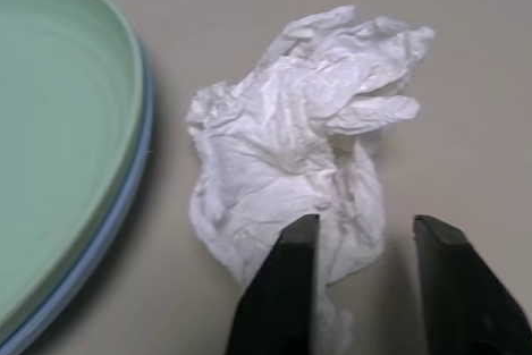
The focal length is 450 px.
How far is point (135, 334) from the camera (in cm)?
13.3
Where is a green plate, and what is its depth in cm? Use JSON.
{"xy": [53, 66], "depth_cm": 17.8}
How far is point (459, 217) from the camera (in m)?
0.147
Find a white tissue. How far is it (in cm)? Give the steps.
Position in the image: (287, 137)
Edges: (202, 162), (382, 208)
Size in pixels = √((382 - 202)² + (208 - 162)²) = 186 px
Actual size ≈ 5.2 cm
Depth = focal length · actual size / size in pixels = 450 · 5.2 / 186 = 12.6 cm
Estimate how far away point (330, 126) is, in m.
0.114
